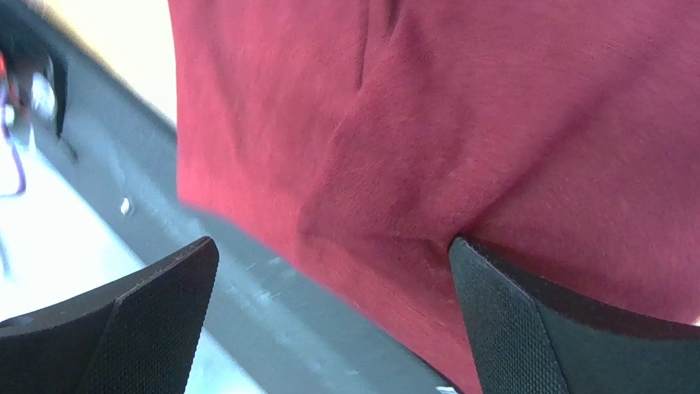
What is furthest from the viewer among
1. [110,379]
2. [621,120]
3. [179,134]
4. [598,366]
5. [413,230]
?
[179,134]

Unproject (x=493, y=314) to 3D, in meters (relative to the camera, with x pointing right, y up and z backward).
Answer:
(0.038, -0.031, -0.108)

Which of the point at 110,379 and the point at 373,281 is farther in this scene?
the point at 373,281

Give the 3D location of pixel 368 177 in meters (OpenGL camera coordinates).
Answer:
(0.007, 0.007, -0.151)

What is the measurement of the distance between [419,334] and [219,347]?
0.554 ft

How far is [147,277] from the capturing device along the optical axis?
10.4 centimetres

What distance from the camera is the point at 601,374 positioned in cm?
6.2

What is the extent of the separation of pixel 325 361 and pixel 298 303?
1.41 inches

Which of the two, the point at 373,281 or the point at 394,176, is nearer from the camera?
the point at 394,176

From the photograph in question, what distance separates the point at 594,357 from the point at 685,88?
79mm

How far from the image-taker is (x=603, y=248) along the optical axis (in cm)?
12.3

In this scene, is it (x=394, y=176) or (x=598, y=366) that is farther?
(x=394, y=176)

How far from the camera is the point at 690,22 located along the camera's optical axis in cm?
9.6

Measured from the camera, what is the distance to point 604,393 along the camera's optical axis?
6.2 cm

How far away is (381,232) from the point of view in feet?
0.521

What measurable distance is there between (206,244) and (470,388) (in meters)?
0.122

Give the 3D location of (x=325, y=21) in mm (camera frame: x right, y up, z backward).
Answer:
(-9, 66, -151)

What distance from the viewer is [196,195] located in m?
0.232

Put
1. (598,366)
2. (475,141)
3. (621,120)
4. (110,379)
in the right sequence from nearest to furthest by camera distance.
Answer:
1. (598,366)
2. (110,379)
3. (621,120)
4. (475,141)

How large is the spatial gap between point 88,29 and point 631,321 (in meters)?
0.298

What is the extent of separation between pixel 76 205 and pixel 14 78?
0.110 meters

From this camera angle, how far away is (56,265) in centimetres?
40.9

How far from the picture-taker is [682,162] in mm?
106
